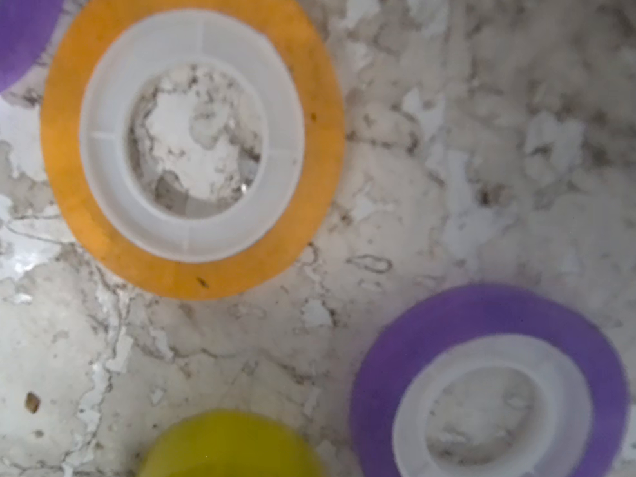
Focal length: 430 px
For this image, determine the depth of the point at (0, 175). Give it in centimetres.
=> Roughly 7.6 centimetres.
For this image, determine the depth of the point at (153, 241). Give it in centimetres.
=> Roughly 7.7 centimetres.
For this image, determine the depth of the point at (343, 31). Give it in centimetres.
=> Roughly 8.5 centimetres.
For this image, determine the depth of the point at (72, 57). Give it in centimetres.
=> Roughly 6.9 centimetres.
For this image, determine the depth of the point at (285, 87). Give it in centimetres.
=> Roughly 7.7 centimetres.
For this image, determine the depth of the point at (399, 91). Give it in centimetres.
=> Roughly 8.8 centimetres.
